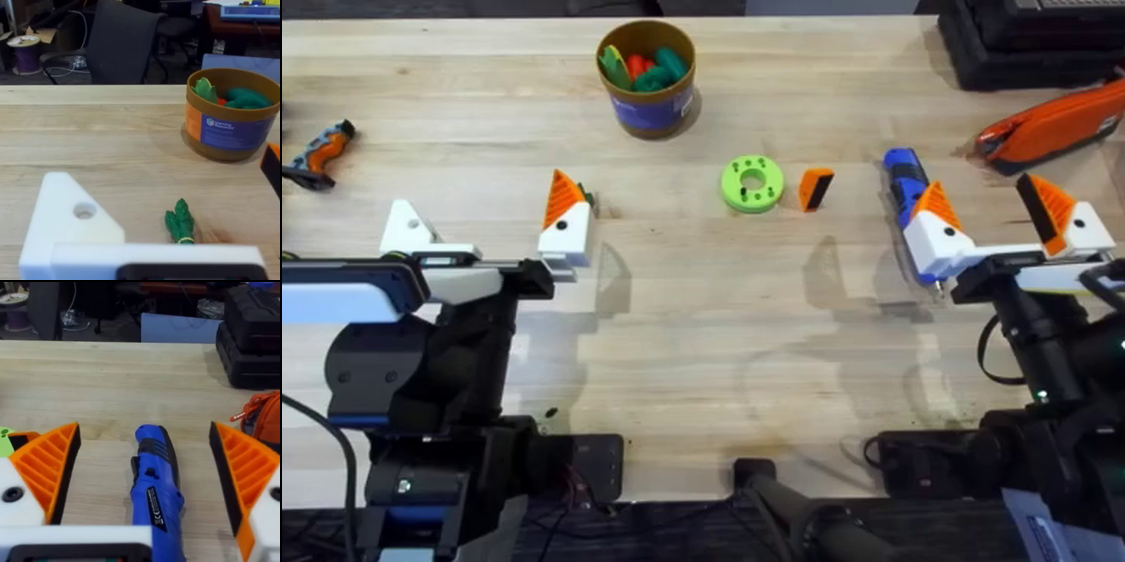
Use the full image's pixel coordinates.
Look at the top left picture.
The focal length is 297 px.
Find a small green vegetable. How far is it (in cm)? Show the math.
Position in the image: (180, 222)
Endpoints: (167, 229), (194, 217)
Size in the image = √((194 - 167)² + (229 - 217)²) = 30 px
Real size ≈ 3.5 cm
Distance from the camera = focal length · real size / size in the image = 297 · 3.5 / 30 = 34.6 cm
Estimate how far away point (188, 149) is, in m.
0.474
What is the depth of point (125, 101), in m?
0.604
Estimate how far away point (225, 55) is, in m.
1.538
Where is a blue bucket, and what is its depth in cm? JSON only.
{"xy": [233, 119], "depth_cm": 39.5}
